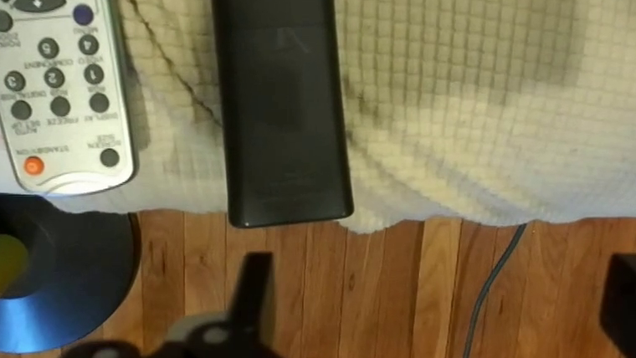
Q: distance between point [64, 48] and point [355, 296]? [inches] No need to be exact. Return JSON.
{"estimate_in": 32}
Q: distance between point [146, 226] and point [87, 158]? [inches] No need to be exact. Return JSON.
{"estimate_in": 28}
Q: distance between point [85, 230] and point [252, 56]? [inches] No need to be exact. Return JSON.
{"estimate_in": 27}
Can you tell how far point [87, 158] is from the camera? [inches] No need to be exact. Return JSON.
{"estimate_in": 10}
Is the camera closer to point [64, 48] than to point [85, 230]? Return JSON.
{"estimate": true}
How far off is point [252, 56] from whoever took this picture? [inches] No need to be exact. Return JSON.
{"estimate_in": 10}
